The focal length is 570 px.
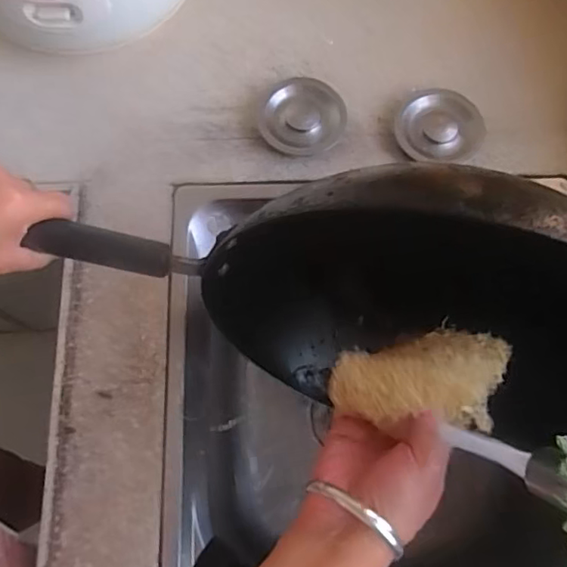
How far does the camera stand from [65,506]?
451 millimetres

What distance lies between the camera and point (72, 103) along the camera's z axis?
21.92 inches

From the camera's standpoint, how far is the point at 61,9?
49.8 centimetres

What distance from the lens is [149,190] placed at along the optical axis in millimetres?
538

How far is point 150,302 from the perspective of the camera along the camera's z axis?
1.653 ft

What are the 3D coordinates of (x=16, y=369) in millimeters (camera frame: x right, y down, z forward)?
(-507, 163, 1088)

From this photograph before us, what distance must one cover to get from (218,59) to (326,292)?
278 millimetres

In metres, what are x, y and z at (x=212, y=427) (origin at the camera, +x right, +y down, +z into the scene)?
(-0.063, 0.128, 0.509)

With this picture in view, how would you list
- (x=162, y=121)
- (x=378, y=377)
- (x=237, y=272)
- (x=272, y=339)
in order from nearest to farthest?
1. (x=378, y=377)
2. (x=237, y=272)
3. (x=272, y=339)
4. (x=162, y=121)

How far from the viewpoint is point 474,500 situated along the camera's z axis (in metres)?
0.64

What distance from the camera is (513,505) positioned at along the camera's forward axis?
625mm

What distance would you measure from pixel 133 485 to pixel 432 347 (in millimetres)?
267

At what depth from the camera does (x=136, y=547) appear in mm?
443

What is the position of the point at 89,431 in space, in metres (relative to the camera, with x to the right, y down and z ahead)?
(-0.159, 0.121, 0.470)

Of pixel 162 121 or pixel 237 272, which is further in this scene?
pixel 162 121

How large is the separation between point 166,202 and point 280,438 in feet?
0.98

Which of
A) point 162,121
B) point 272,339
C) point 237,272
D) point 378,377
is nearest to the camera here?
point 378,377

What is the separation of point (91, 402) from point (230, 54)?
36.3 centimetres

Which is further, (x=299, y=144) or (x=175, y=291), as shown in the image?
(x=299, y=144)

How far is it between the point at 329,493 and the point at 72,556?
24.1cm

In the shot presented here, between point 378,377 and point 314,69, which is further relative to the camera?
point 314,69

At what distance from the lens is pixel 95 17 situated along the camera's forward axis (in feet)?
1.68

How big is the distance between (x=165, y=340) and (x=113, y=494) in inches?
5.07
